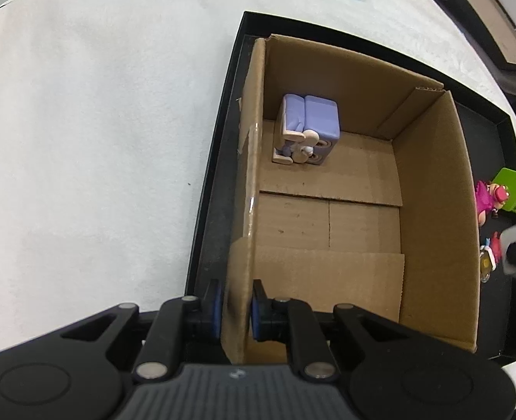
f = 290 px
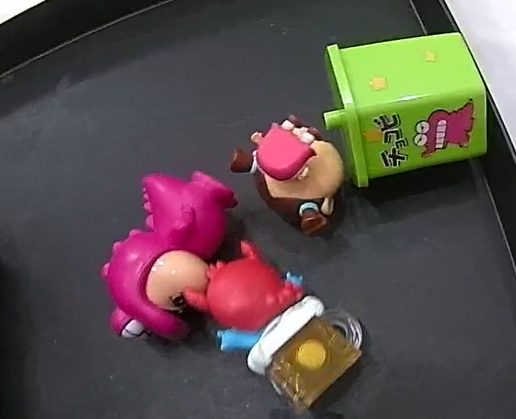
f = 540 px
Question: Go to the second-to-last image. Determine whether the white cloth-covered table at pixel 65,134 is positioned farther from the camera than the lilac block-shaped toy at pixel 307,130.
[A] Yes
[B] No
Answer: A

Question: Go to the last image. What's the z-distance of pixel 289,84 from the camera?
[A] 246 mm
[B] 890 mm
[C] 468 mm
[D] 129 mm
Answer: A

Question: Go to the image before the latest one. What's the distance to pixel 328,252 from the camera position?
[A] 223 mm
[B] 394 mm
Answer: A

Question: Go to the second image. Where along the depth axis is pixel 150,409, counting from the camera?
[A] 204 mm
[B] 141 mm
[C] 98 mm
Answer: A

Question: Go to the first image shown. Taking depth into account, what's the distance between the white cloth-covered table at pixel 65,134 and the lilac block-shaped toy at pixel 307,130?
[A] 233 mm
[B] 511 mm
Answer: A

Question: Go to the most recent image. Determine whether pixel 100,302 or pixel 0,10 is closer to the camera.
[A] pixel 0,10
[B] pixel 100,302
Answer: B

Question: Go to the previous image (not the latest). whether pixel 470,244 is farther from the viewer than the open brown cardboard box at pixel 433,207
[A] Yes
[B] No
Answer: B

